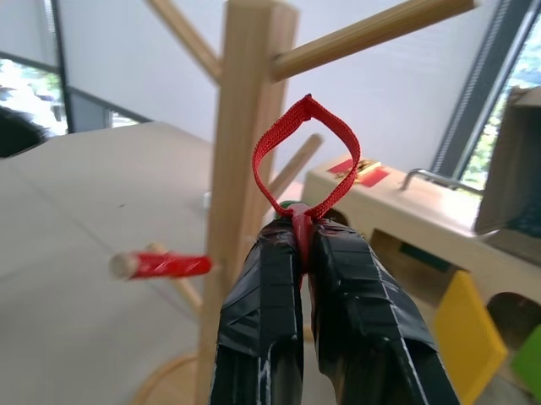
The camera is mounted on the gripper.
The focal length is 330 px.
(1) distance camera the red keychain
(in inches) No need to be exact.
Solution: 8
